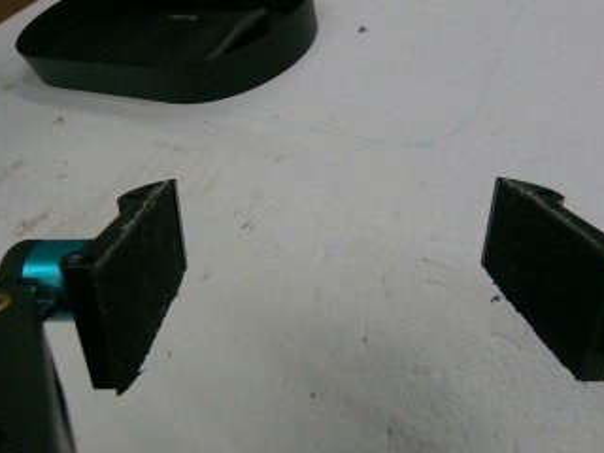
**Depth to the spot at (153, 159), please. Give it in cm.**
About 25.9cm

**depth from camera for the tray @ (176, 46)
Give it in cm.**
About 31.9cm

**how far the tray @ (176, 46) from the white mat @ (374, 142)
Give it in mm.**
About 193mm

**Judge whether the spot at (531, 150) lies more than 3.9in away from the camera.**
Yes

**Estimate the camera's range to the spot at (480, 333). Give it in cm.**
About 14.7cm

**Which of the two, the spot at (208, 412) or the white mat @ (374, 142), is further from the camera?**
The white mat @ (374, 142)

